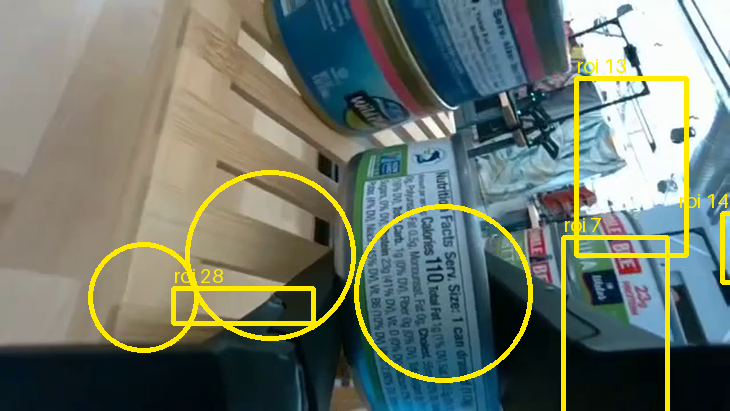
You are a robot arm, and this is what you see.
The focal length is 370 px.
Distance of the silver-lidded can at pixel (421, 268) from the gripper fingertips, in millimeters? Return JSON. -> {"result_mm": 31}
